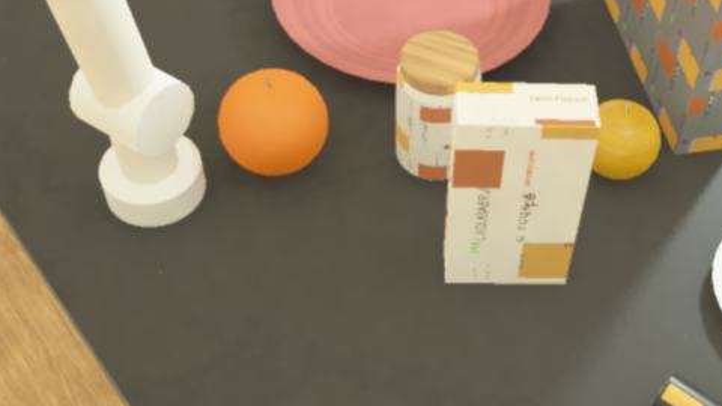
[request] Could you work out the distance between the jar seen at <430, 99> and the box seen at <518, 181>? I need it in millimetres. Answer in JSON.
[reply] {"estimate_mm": 116}
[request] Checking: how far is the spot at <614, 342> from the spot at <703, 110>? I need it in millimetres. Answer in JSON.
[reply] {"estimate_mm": 209}
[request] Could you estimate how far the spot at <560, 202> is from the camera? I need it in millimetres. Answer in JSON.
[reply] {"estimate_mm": 696}
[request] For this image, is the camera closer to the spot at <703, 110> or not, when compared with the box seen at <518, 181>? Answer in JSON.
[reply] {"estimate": false}
